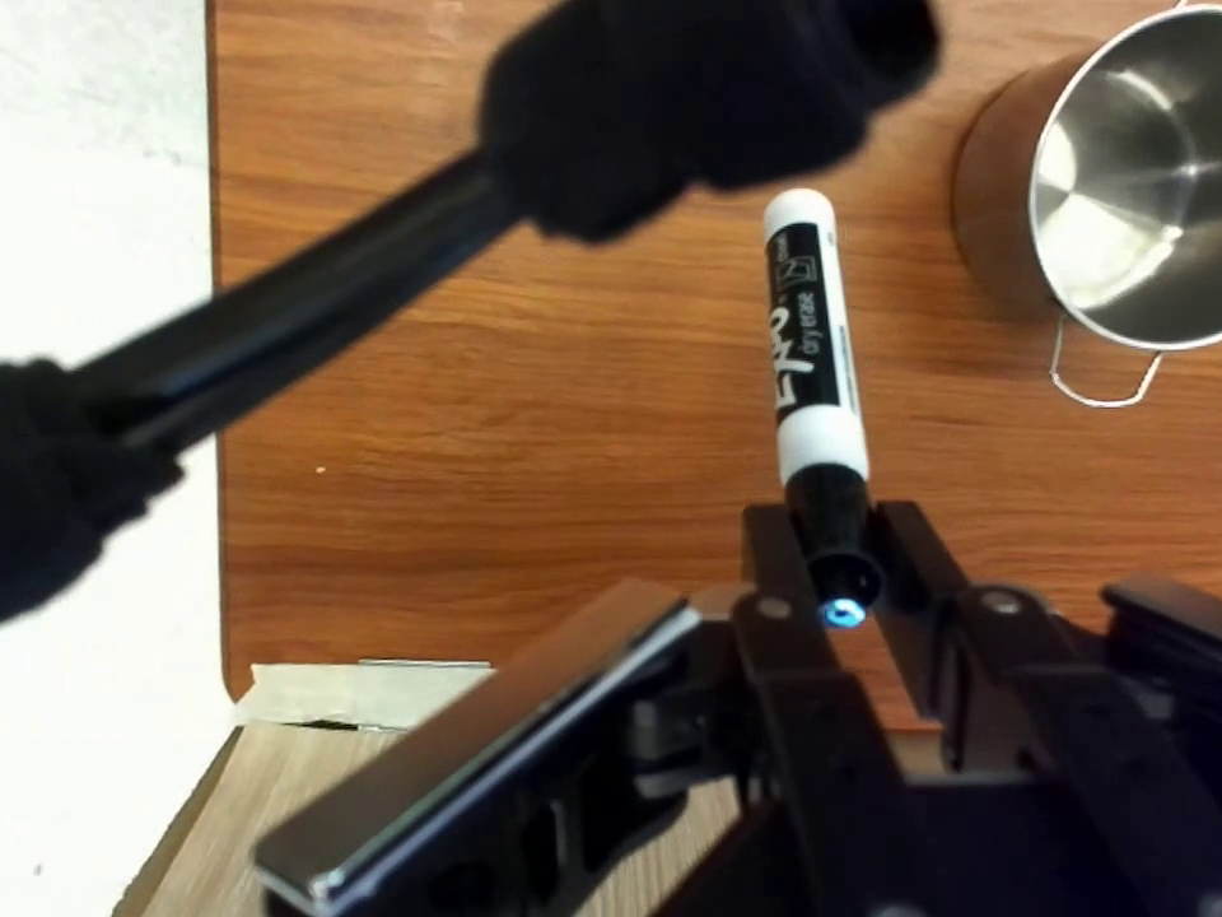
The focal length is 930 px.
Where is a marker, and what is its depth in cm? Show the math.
Position in the image: (810, 320)
Opposite edges: (776, 414), (859, 404)
Span in pixels = sqrt((859 - 776)**2 + (414 - 404)**2) = 84 px
True span ~ 1.6 cm
Depth = focal length * true span / span in pixels = 930 * 1.6 / 84 = 17.7 cm
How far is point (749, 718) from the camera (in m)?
0.116
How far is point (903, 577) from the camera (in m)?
0.146
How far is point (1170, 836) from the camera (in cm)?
8.0
